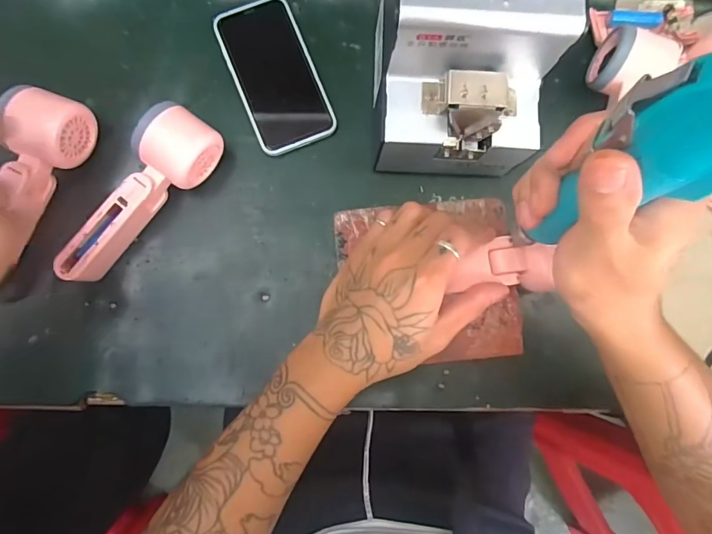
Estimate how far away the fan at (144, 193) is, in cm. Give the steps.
Endpoints: (180, 105), (72, 282)
True size ≈ 17.9 cm
Size in the image = √((180 - 72)² + (282 - 105)²) = 207 px
Focal length ≈ 440 px
Distance from the camera = focal length × true size / size in the image = 440 × 17.9 / 207 = 38.0 cm
